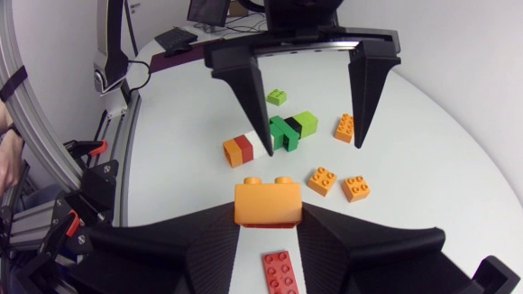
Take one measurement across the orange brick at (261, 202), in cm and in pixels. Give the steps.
Actual span ≈ 3.4 cm
Edge pixels: (233, 202), (301, 202)
Span in the image = 301 - 233 = 68 px
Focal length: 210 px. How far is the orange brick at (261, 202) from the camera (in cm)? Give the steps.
Depth = focal length · actual span / span in the image = 210 · 3.4 / 68 = 10.5 cm
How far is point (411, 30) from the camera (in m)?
0.507
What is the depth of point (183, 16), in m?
2.065
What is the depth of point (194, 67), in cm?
61.0
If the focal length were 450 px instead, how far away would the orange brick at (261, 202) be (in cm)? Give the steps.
Depth = focal length · actual span / span in the image = 450 · 3.4 / 68 = 22.5 cm
